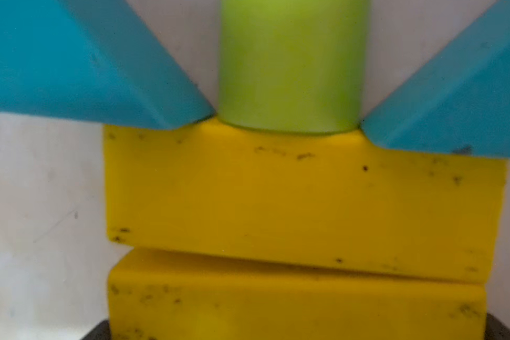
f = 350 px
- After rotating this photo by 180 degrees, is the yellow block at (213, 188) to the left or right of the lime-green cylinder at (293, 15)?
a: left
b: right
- b
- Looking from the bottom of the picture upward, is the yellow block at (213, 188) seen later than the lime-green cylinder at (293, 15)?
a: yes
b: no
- b
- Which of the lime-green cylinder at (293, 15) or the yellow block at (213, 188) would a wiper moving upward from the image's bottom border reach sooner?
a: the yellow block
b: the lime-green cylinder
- a
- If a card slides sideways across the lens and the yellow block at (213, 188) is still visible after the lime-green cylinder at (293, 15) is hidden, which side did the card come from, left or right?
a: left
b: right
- b
